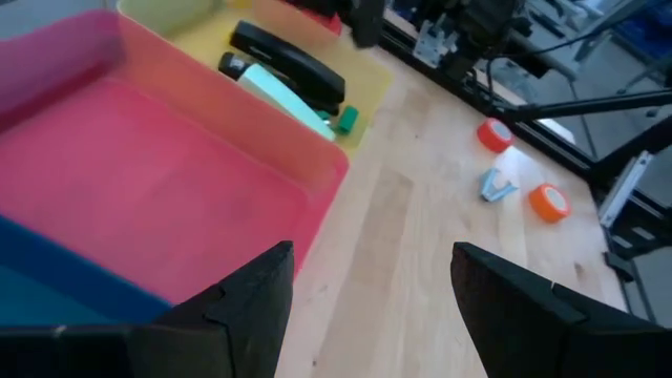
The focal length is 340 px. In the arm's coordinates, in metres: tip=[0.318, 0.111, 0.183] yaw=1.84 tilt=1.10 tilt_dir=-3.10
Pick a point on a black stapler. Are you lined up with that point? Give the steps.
Black stapler: at (288, 60)
Going straight down, the gripper lands at: (244, 377)
Error right in the picture ≈ -0.021 m (measured parallel to the ground, though from here the point appears right of the landing spot)
Error up in the picture ≈ 0.309 m
Picture right, in the arm's axes = (cos(yaw), sin(yaw)) = (cos(1.84), sin(1.84)) = (-0.266, 0.964)
Picture up, in the arm's axes = (-sin(yaw), cos(yaw)) = (-0.964, -0.266)
Move = error right × picture right + error up × picture up = -0.021 × (-0.266, 0.964) + 0.309 × (-0.964, -0.266) = (-0.292, -0.102) m
Goal = tip + move = (0.318, 0.111) + (-0.292, -0.102) = (0.026, 0.009) m
Length of the move = √((-0.292)² + (-0.102)²) = 0.309 m
Lined up (within 0.02 m)? 0.309 ≥ 0.02, so no
